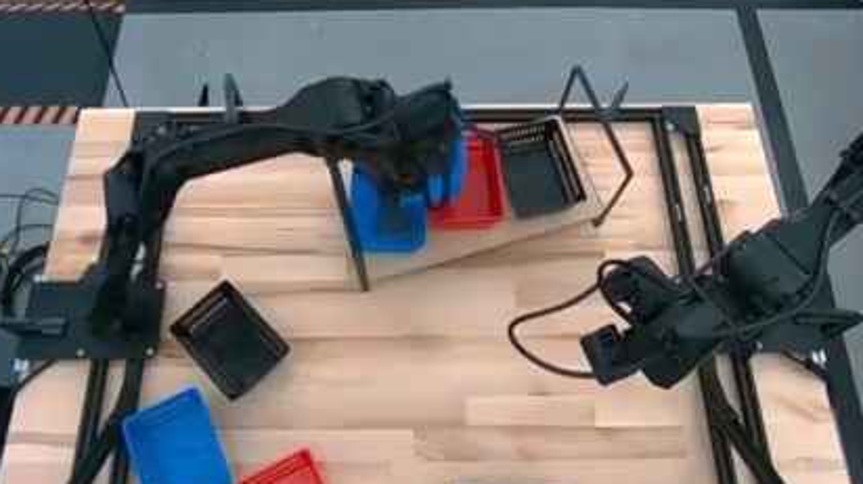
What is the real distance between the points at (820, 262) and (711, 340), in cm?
11.6
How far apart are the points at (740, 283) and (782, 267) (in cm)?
3.7
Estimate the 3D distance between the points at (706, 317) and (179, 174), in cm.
52.2
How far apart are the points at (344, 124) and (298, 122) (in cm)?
4.9
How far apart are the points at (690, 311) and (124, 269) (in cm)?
65.3
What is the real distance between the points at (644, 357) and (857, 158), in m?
0.325
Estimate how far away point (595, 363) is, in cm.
69.2
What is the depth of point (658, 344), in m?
0.605
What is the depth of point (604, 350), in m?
0.690
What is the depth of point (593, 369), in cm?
69.7
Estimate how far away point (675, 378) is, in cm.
60.2
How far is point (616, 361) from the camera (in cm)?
69.0
